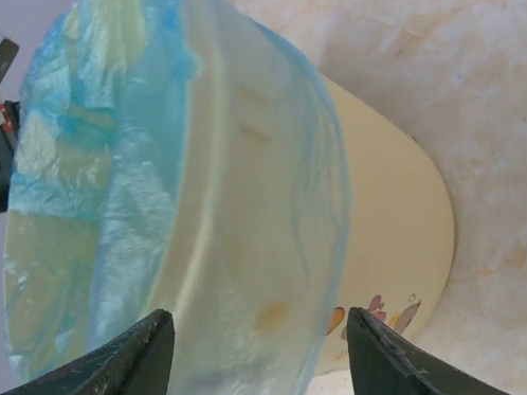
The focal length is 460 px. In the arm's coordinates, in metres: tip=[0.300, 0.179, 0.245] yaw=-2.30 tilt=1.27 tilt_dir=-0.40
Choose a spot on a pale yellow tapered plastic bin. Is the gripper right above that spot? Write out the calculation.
Pale yellow tapered plastic bin: at (395, 239)
Where the gripper would land: (508, 346)
Gap right in the image ≈ -0.022 m
Gap up in the image ≈ 0.058 m
Image right, in the arm's axes = (cos(yaw), sin(yaw)) = (cos(-2.30), sin(-2.30)) = (-0.666, -0.746)
Image up, in the arm's axes = (-sin(yaw), cos(yaw)) = (0.746, -0.666)
Move = gap right * image right + gap up * image up = -0.022 * (-0.666, -0.746) + 0.058 * (0.746, -0.666) = (0.058, -0.022) m
Target = tip + move = (0.300, 0.179) + (0.058, -0.022) = (0.358, 0.157) m
Distance to move = sqrt(0.058^2 + (-0.022)^2) = 0.062 m
Lined up (within 0.02 m)? 0.062 >= 0.02, so no
